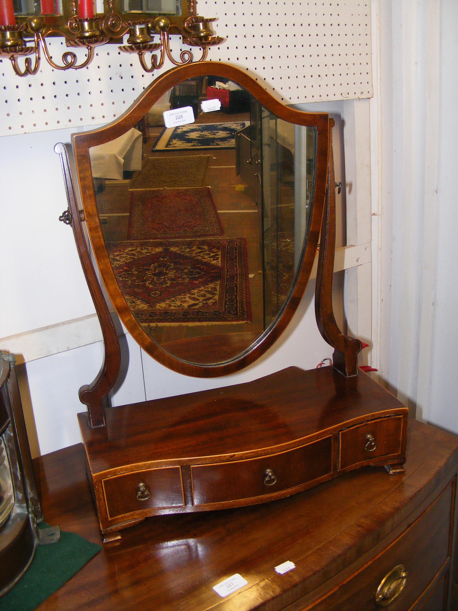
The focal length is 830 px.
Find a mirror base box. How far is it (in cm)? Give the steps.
Position in the image: (239, 445)
Opposite edges: (88, 474), (405, 410)
Size in pixels = √((405 − 88)² + (474 − 410)²) = 323 px
Actual size ≈ 44.6 cm
Depth = focal length × actual size ÷ size in pixels = 830 × 44.6 ÷ 323 = 114.6 cm
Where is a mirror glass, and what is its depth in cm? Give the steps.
Position in the image: (207, 217)
Opposite edges: (197, 362), (214, 78)
Size in pixels = √((214 − 197)² + (362 − 78)²) = 285 px
Actual size ≈ 39.4 cm
Depth = focal length × actual size ÷ size in pixels = 830 × 39.4 ÷ 285 = 114.7 cm
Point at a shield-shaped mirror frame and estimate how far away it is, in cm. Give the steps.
Position in the image: (96, 228)
Opposite edges: (201, 377), (204, 62)
Size in pixels = √((204 − 201)² + (377 − 62)²) = 315 px
Actual size ≈ 43.2 cm
Depth = focal length × actual size ÷ size in pixels = 830 × 43.2 ÷ 315 = 113.8 cm
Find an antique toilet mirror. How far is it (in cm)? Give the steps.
Position in the image: (217, 300)
Opposite edges: (187, 65), (238, 505)
Size in pixels = √((238 − 187)² + (505 − 65)²) = 443 px
Actual size ≈ 61.3 cm
Depth = focal length × actual size ÷ size in pixels = 830 × 61.3 ÷ 443 = 114.9 cm
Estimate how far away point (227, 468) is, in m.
1.099
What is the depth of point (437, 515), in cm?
123.6
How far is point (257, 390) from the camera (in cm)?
125.6
